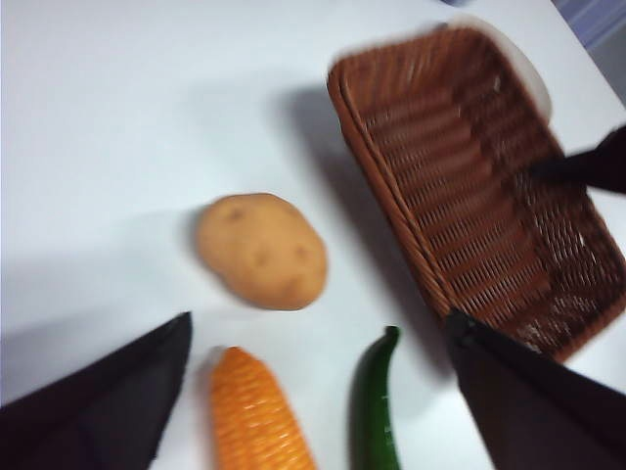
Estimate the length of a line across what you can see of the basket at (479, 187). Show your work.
Real size ≈ 27.9 cm
Edges: (395, 42), (568, 356)
Size in the image = sqrt((568 - 395)^2 + (356 - 42)^2) = 359 px
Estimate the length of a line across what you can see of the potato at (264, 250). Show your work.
Real size ≈ 8.8 cm
Edges: (216, 200), (313, 302)
Size in the image = sqrt((313 - 216)^2 + (302 - 200)^2) = 141 px
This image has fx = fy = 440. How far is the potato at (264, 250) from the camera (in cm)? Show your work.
Depth = focal length * real size / size in the image = 440 * 8.8 / 141 = 27.5 cm
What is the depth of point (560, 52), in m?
0.865
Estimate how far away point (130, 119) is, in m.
0.333
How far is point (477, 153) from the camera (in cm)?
43.3
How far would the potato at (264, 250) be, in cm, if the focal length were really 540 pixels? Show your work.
Depth = focal length * real size / size in the image = 540 * 8.8 / 141 = 33.7 cm
